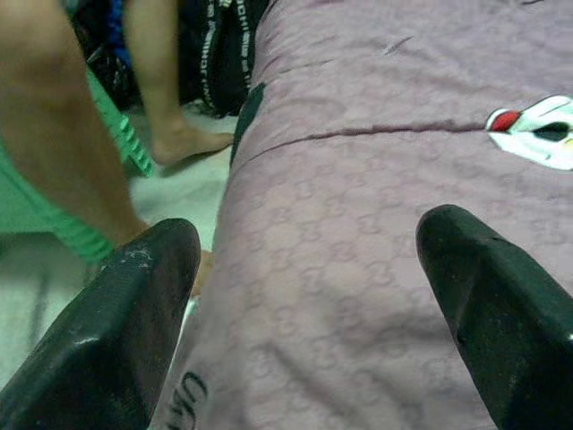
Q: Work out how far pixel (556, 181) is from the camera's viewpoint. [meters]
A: 0.203 m or so.
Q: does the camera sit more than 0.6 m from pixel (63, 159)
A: no
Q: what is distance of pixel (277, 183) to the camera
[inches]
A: Roughly 9.5 in from the viewpoint.
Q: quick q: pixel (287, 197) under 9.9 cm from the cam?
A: no
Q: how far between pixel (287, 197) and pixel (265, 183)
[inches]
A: Estimated: 1.1 in.
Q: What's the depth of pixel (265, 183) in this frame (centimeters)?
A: Somewhere near 24.8 cm.
